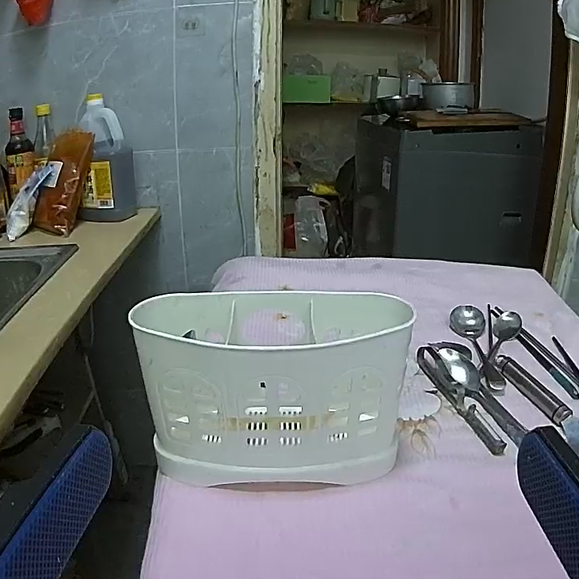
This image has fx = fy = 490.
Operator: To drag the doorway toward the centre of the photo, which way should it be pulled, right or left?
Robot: Left
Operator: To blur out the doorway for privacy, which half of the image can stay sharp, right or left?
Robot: Left
